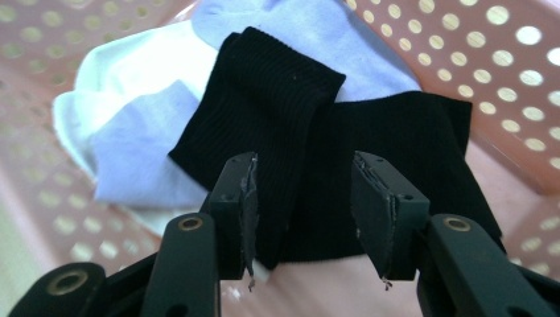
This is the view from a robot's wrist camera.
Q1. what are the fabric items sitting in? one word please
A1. basket

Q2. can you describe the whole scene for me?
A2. a pink plastic basket with round holes in its sides holds a few soft items that look like socks or folded cloth. a black ribbed piece lies in the middle, with light blue and white pieces behind and to the left of it. two black gripper fingers reach in from the bottom of the view.

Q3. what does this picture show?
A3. a dark two-fingered gripper is over a pink basket with black, light blue and white fabric items in it.

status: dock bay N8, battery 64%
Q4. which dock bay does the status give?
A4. the dock bay is N8.

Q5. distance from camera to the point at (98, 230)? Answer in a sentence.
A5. The depth is 136 mm.

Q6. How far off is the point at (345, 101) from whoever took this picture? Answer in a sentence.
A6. I'd say 189 mm.

